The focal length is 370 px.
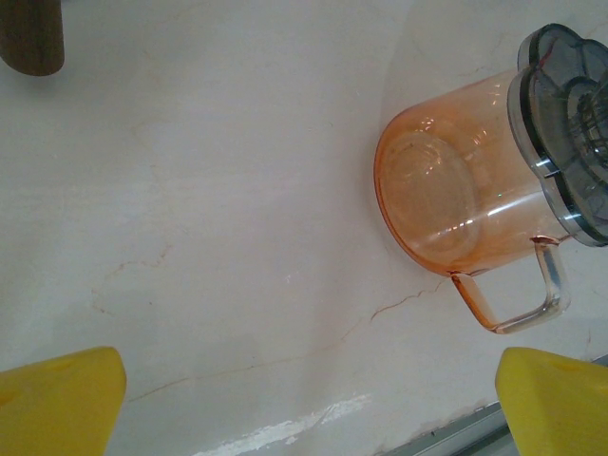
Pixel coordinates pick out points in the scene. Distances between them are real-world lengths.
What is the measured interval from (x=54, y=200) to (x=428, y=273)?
0.187 metres

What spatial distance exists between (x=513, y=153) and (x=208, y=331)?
14.4cm

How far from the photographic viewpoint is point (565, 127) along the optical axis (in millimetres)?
139

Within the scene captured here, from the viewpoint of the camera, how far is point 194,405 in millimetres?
146

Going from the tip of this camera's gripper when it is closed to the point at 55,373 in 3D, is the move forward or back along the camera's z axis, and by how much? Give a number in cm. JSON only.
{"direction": "back", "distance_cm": 1.7}

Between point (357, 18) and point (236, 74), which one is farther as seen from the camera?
point (357, 18)

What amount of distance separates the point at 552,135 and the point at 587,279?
0.213m

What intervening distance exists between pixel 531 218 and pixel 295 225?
103 millimetres

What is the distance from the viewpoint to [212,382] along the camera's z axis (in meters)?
0.151

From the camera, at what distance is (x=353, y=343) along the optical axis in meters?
0.184

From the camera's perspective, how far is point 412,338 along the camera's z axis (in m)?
0.201

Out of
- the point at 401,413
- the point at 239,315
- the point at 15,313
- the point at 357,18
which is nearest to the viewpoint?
the point at 15,313

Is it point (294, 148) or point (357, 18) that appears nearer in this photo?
point (294, 148)

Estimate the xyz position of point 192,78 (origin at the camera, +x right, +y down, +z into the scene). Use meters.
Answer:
(-0.053, -0.071, 0.177)

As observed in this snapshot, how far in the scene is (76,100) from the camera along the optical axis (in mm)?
152

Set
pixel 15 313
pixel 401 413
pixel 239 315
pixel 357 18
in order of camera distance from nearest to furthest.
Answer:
pixel 15 313
pixel 239 315
pixel 401 413
pixel 357 18

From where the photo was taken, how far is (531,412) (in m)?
0.081

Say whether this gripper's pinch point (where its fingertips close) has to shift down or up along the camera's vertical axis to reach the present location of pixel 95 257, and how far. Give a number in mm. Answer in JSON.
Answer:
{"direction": "up", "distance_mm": 23}

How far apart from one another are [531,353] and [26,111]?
0.185m

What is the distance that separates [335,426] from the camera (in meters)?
0.171

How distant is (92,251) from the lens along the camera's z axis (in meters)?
0.143

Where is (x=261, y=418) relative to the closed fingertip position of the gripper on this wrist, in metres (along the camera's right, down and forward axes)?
(-0.020, 0.046, 0.063)

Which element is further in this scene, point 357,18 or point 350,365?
point 357,18

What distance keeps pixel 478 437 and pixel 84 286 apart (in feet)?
0.705

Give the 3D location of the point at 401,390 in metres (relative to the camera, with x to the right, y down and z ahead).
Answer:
(0.050, 0.084, 0.190)

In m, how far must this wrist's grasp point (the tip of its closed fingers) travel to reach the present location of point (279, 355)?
0.077

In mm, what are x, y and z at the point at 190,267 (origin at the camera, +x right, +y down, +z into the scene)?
(-48, 17, 158)
